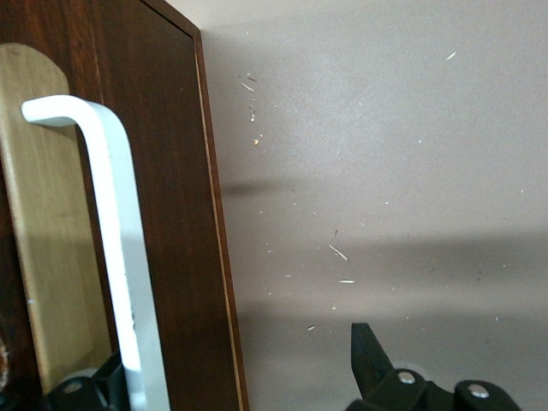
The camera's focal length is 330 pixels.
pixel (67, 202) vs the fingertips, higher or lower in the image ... higher
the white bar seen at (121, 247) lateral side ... left
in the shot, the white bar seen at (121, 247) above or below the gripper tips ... above
